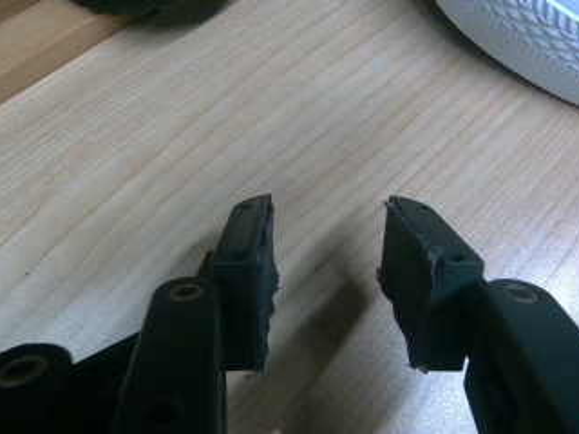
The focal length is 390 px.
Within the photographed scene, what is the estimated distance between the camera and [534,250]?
0.122 metres

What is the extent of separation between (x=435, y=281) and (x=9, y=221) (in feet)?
0.429

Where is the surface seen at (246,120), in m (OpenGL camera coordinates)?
(-0.015, 0.034, -0.139)

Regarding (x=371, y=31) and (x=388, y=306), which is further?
(x=371, y=31)

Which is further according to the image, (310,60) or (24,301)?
(310,60)

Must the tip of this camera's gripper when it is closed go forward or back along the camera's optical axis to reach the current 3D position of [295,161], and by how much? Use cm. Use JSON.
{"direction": "forward", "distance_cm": 1.9}

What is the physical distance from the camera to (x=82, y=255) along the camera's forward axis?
0.123 meters

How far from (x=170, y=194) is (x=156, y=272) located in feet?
0.085

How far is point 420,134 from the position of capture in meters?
0.136

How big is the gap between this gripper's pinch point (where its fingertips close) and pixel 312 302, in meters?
0.019

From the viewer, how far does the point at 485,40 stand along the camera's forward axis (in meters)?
0.134

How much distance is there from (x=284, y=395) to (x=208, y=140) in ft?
0.280

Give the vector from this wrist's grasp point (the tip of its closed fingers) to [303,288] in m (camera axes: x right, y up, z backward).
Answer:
(-0.007, -0.014, -0.005)

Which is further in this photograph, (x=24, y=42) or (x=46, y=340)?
(x=24, y=42)

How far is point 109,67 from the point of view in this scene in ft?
0.484

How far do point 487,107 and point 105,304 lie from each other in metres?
0.144

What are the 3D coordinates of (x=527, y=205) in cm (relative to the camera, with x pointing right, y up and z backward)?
(7.8, 0.4, -12.7)

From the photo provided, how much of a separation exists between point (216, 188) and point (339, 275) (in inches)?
1.93

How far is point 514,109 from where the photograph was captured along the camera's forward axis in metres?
0.139

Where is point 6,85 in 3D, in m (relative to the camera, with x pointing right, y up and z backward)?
(-0.100, 0.046, -0.139)

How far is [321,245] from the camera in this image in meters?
0.123

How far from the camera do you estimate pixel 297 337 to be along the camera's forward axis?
0.114 metres

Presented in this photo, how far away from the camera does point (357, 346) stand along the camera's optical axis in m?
0.113

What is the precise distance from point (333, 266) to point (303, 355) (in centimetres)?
2.8

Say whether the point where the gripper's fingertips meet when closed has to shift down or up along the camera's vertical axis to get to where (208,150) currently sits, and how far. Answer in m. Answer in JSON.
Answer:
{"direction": "up", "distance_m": 0.030}
